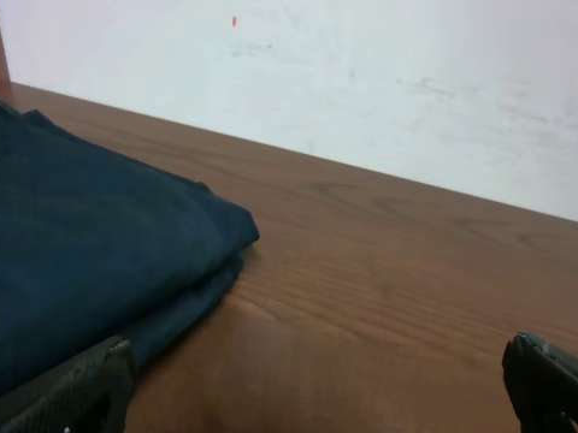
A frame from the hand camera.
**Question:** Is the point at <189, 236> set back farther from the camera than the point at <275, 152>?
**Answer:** No.

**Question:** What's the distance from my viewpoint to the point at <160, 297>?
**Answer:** 0.241 meters.

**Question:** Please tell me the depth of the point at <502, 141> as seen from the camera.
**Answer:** 0.542 meters.

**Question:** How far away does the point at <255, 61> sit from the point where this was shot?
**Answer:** 0.562 meters.

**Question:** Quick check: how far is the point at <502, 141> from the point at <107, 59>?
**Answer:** 0.597 meters.

